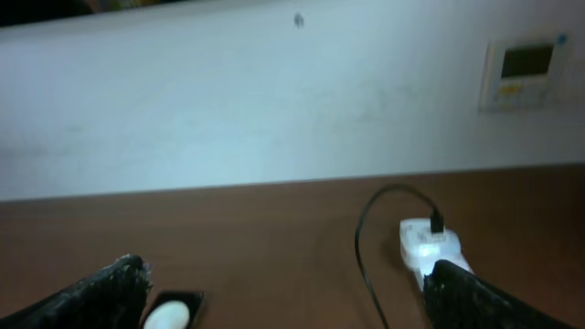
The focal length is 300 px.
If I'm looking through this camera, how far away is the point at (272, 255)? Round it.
0.48 m
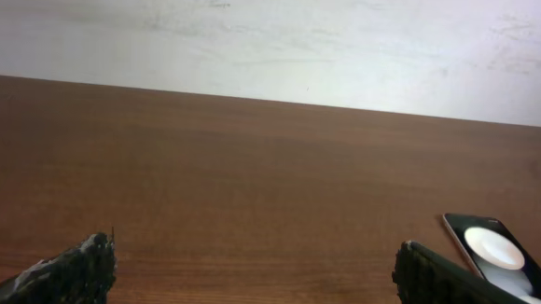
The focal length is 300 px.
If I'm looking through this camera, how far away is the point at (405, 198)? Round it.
0.41 m
